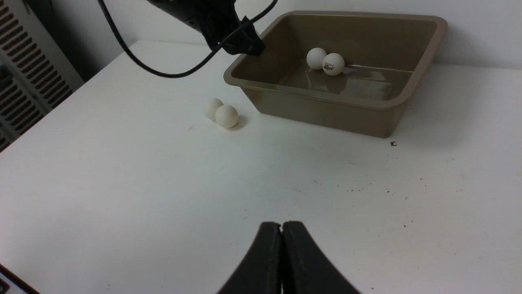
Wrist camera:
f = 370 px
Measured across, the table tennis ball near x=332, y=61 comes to 3.9 cm.
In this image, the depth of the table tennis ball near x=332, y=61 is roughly 66.6 cm.
